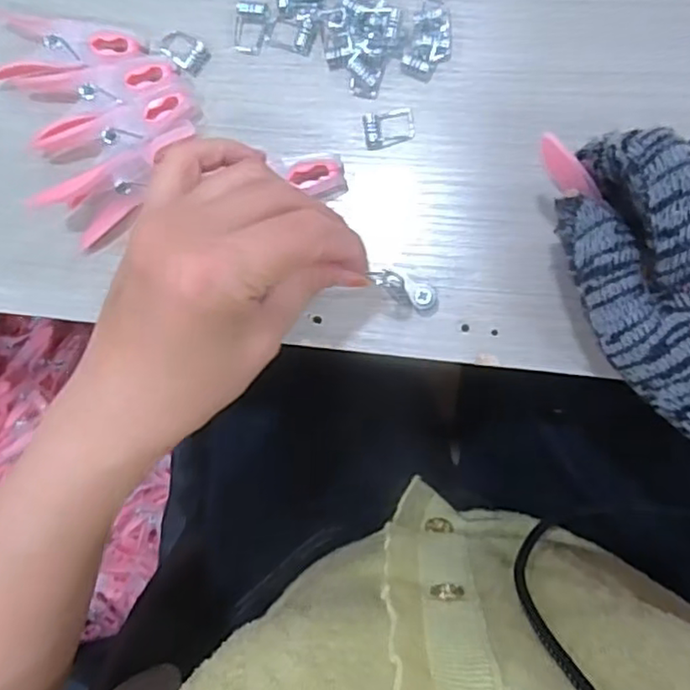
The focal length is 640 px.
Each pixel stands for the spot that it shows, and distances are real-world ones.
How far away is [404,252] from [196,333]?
121 mm

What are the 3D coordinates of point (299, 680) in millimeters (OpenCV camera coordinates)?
(-16, 120, 228)

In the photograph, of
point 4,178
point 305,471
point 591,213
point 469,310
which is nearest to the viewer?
point 591,213

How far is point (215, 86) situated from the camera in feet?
1.021

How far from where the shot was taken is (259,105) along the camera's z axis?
31.0 centimetres

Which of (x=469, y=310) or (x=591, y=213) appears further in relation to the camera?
(x=469, y=310)

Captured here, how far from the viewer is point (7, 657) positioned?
0.909 ft

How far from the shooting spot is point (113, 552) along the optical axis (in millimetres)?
737

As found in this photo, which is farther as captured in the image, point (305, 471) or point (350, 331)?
point (305, 471)

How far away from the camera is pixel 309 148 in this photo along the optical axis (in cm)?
30.4

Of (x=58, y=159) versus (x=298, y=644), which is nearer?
(x=298, y=644)

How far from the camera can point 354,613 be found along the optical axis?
0.265 m

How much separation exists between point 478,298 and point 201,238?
136 millimetres

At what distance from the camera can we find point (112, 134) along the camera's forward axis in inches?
12.14

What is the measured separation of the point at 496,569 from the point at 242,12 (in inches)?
11.64

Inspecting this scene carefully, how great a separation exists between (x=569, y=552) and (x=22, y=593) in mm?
264

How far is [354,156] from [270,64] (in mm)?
63

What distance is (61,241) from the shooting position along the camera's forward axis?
0.325m

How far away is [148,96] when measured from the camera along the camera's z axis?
12.13 inches

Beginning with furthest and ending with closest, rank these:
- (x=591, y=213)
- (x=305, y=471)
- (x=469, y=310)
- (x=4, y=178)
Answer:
(x=305, y=471) → (x=4, y=178) → (x=469, y=310) → (x=591, y=213)

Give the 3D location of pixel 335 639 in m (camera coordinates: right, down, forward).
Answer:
(-0.004, 0.113, 0.245)

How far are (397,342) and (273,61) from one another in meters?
0.150

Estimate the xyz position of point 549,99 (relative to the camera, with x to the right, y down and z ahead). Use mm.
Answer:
(94, -113, 293)
